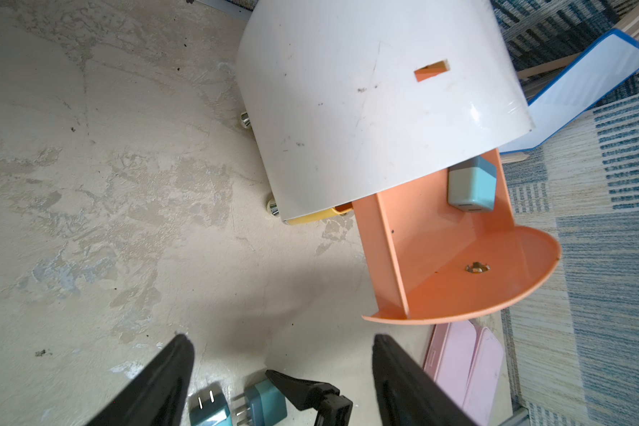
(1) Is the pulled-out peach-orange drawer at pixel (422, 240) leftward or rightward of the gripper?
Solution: Should be right.
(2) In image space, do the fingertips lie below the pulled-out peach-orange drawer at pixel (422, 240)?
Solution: Yes.
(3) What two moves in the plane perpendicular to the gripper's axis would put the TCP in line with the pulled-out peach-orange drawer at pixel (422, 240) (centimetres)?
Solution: It's 12.8 centimetres right and 3.7 centimetres down in the gripper's frame.
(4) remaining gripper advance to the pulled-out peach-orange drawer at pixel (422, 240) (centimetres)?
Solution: About 12.6 centimetres along the axis.
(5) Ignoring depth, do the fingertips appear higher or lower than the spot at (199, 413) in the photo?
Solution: The fingertips are higher in the photo.
